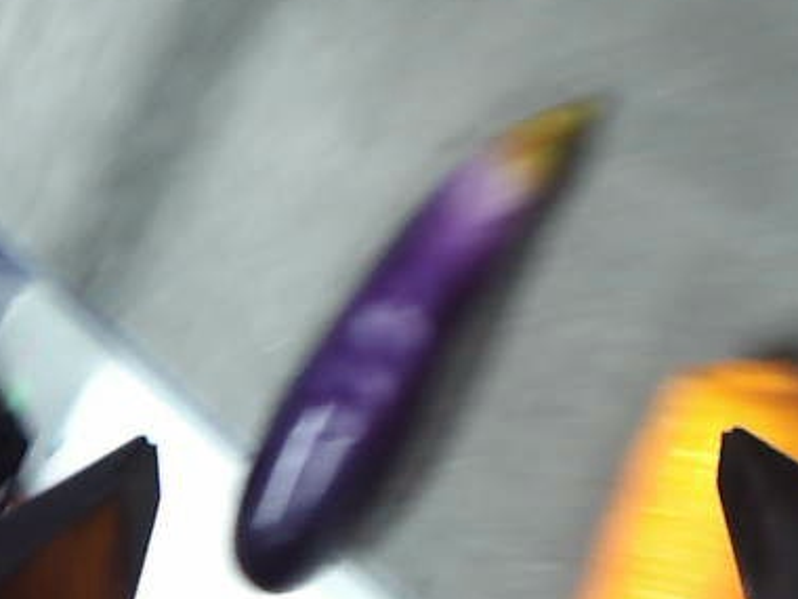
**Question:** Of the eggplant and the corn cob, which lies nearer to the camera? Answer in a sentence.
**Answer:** The corn cob is nearer the lens.

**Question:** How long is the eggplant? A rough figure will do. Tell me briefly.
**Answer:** Around 18 centimeters long.

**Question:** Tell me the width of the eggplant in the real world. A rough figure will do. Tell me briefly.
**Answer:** 4 centimeters wide.

